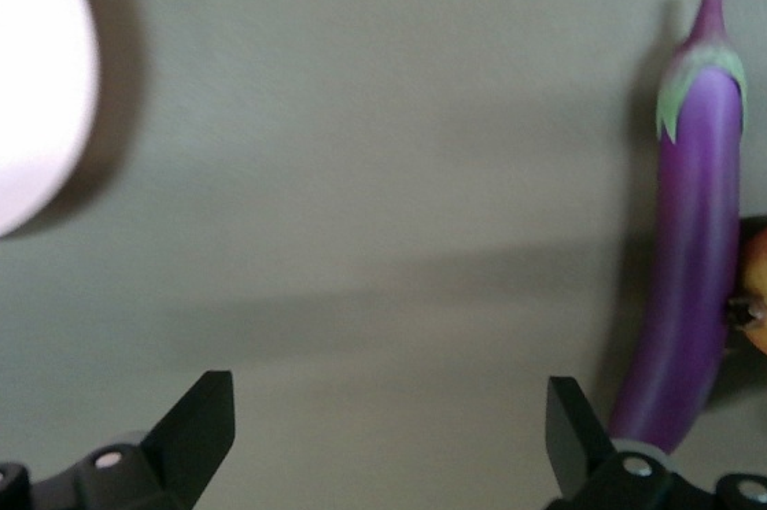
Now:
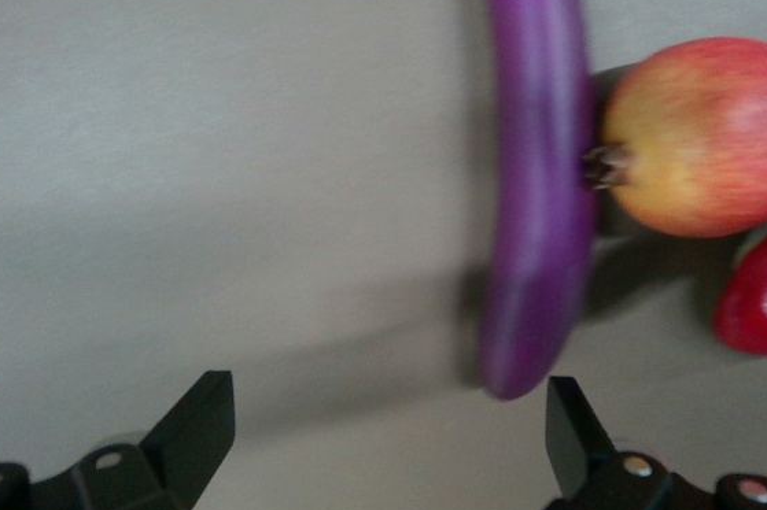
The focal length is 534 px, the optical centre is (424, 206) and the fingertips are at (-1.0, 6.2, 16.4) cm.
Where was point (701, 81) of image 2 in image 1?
out of view
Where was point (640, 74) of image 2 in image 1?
out of view
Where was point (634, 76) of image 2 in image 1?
out of view
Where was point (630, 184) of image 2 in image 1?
[764, 329]
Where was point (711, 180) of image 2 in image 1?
out of view
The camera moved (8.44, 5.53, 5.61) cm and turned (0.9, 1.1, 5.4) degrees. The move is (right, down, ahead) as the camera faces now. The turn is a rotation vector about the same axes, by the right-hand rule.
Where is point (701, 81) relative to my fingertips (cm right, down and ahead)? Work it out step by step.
Match in image 1: out of view, so can't triangulate
Depth ≈ 17.5 cm
Right of the camera = (x − centre x) × depth ÷ focal length = (701 − 424) × 17.5 ÷ 534 = 9.1 cm
Down from the camera = (y − centre y) × depth ÷ focal length = (81 − 206) × 17.5 ÷ 534 = -4.1 cm
From the fingertips = (right, down, depth) − fingertips = (9.1, -4.1, 17.5) − (-1.0, 6.2, 16.4) = (10.1, -10.3, 1.1) cm
Would the fingertips close on that exact spot? no
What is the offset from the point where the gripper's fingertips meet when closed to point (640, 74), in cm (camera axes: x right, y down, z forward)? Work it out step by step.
Match in image 1: out of view, so can't triangulate
Depth ≈ 19.1 cm
Right of the camera = (x − centre x) × depth ÷ focal length = (640 − 424) × 19.1 ÷ 534 = 7.7 cm
Down from the camera = (y − centre y) × depth ÷ focal length = (74 − 206) × 19.1 ÷ 534 = -4.7 cm
From the fingertips = (right, down, depth) − fingertips = (7.7, -4.7, 19.1) − (-1.0, 6.2, 16.4) = (8.7, -10.9, 2.7) cm
Would the fingertips close on that exact spot? no
